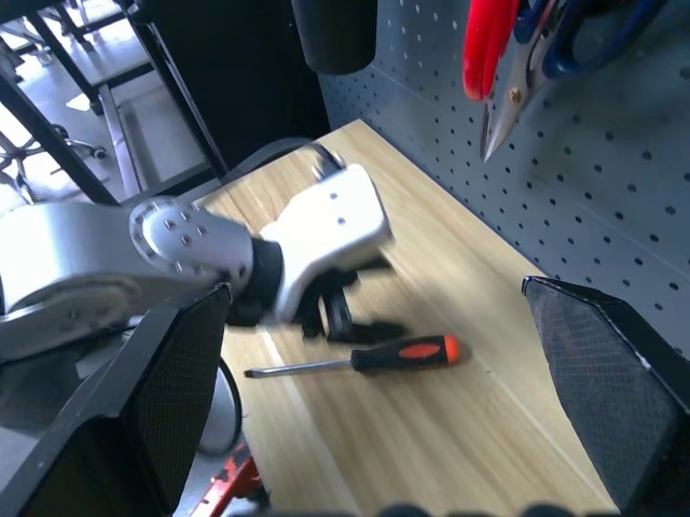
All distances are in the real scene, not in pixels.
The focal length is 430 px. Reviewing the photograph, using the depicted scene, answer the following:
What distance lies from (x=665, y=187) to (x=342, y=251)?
179 millimetres

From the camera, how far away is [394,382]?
0.34 meters

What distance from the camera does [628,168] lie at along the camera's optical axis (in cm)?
24.2

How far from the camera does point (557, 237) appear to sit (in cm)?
32.7

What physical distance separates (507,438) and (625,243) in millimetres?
154

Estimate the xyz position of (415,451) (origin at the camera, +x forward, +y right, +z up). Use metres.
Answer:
(0.304, 0.054, -0.139)

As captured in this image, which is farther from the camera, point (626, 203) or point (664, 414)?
point (626, 203)

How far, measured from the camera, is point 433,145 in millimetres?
436

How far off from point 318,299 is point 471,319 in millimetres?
149

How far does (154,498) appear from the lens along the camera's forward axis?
0.07 metres

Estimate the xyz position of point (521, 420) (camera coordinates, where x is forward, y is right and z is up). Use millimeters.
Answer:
(301, 129, -116)

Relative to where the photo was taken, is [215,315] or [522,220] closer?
[215,315]

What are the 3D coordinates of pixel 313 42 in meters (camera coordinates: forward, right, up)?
(0.325, -0.021, 0.166)

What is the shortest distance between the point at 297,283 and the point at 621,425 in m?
0.20

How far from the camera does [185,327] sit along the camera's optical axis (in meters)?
0.08

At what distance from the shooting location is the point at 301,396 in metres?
0.35

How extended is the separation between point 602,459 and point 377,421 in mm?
264

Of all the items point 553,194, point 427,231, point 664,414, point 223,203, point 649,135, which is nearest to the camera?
point 664,414

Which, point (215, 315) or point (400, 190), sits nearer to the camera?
point (215, 315)

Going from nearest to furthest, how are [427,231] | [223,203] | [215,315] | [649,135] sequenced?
[215,315]
[649,135]
[427,231]
[223,203]

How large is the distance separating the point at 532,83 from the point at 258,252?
7.26 inches

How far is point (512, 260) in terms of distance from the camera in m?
0.38

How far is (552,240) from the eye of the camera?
336 millimetres
